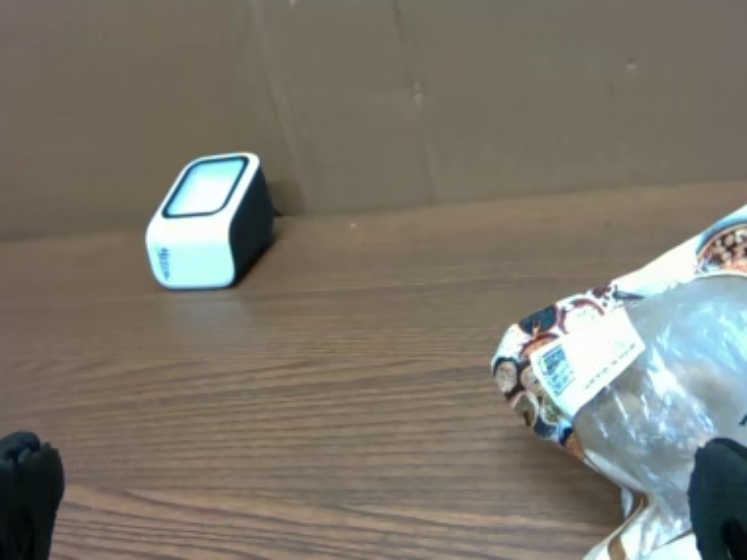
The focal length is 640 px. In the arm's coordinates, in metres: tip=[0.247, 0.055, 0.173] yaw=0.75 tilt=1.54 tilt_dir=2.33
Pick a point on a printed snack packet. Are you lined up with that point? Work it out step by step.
Printed snack packet: pixel (657, 364)
Going straight down, the gripper lands: below the picture
Offset right in the picture ≈ 0.087 m
Offset up in the picture ≈ 0.134 m
Picture right, in the arm's axes = (cos(yaw), sin(yaw)) = (cos(0.75), sin(0.75)) = (0.732, 0.682)
Picture up, in the arm's axes = (-sin(yaw), cos(yaw)) = (-0.682, 0.732)
Move = offset right × picture right + offset up × picture up = 0.087 × (0.732, 0.682) + 0.134 × (-0.682, 0.732) = (-0.028, 0.157) m
New position = tip + move = (0.247, 0.055) + (-0.028, 0.157) = (0.219, 0.212) m
Distance to move = √((-0.028)² + 0.157²) = 0.159 m
Lined up (within 0.02 m)? 0.159 ≥ 0.02, so no
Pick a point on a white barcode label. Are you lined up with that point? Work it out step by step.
White barcode label: pixel (582, 358)
Going straight down, the gripper lands: below the picture
Offset right in the picture ≈ 0.063 m
Offset up in the picture ≈ 0.156 m
Picture right, in the arm's axes = (cos(yaw), sin(yaw)) = (cos(0.75), sin(0.75)) = (0.732, 0.682)
Picture up, in the arm's axes = (-sin(yaw), cos(yaw)) = (-0.682, 0.732)
Move = offset right × picture right + offset up × picture up = 0.063 × (0.732, 0.682) + 0.156 × (-0.682, 0.732) = (-0.060, 0.157) m
New position = tip + move = (0.247, 0.055) + (-0.060, 0.157) = (0.187, 0.212) m
Distance to move = √((-0.060)² + 0.157²) = 0.168 m
Lined up (within 0.02 m)? 0.168 ≥ 0.02, so no
